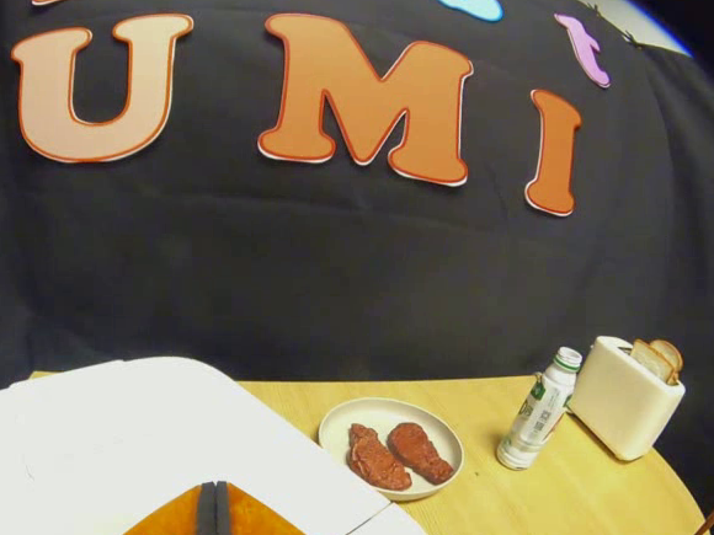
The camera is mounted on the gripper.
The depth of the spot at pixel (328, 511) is 0.165 metres.
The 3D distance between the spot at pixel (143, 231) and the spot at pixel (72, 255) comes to 0.145 metres.
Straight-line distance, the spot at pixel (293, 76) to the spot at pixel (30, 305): 0.683 metres.
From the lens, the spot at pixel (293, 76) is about 0.566 metres away.
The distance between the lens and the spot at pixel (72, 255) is 0.546 metres.
